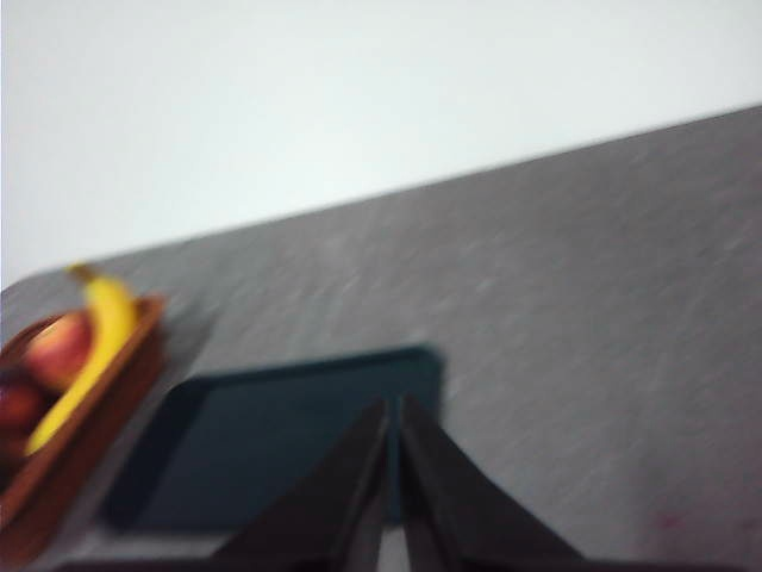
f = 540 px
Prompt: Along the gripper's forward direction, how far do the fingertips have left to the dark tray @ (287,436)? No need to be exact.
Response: About 243 mm.

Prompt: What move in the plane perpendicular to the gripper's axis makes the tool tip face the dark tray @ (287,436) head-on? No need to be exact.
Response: The offset is 80 mm to the left and 190 mm down.

